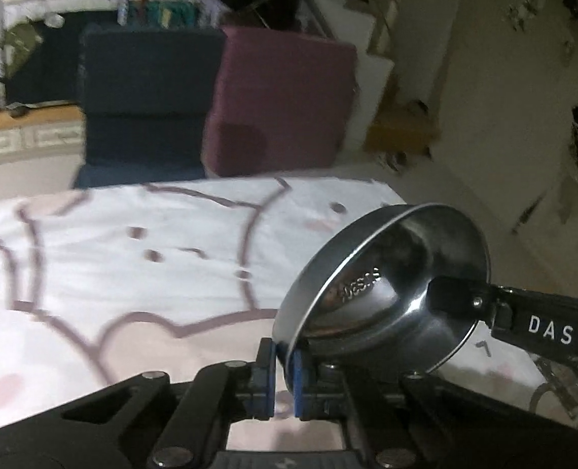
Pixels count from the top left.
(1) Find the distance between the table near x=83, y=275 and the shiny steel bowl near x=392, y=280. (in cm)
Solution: The distance is about 30.6 centimeters.
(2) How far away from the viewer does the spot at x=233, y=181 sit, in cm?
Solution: Its depth is about 52.5 centimeters.
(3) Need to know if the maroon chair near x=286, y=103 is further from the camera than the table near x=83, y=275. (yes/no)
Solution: Yes.
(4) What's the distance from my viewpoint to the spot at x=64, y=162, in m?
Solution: The spot at x=64, y=162 sits about 1.697 meters away.
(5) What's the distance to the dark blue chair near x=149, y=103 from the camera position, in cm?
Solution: Around 95.9 centimeters.
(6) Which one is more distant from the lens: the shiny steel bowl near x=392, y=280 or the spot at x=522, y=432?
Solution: The shiny steel bowl near x=392, y=280 is the more distant one.
